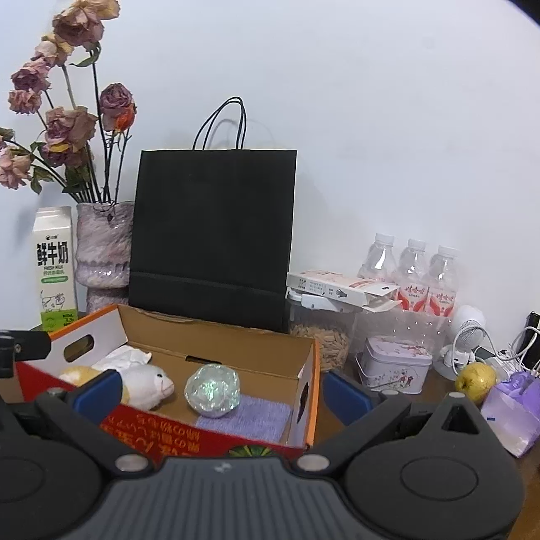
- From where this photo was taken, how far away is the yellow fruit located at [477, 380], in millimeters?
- 324 millimeters
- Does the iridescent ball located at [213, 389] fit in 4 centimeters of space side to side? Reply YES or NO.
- NO
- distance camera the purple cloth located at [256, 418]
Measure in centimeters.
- 33.7 centimeters
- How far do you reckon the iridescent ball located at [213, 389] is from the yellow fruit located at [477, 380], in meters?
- 0.379 meters
